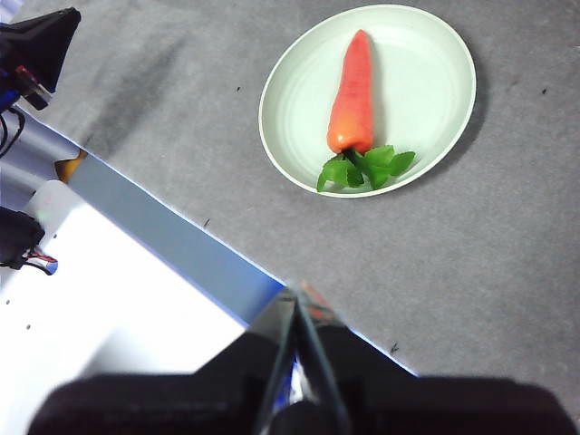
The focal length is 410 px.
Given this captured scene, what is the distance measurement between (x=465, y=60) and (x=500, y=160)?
93 millimetres

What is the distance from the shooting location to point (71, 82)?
1.874ft

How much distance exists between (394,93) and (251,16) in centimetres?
21.9

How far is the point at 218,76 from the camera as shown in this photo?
0.482 meters

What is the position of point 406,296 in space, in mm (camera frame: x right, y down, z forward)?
(89, 66, 335)

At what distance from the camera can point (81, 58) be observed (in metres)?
0.582

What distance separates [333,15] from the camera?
17.95 inches

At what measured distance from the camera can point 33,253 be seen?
0.481 meters

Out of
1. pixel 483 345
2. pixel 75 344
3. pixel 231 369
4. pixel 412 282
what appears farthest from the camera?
pixel 75 344

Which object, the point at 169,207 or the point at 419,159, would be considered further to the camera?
the point at 169,207

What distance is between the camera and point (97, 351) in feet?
1.371

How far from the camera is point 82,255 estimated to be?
0.465 meters

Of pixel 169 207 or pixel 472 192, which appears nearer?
pixel 472 192

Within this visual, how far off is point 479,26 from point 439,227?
0.665 feet

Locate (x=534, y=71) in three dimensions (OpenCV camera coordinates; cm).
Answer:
(20.6, -12.6, 35.6)

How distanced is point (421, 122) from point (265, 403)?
13.51 inches

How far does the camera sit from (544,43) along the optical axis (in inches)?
14.22
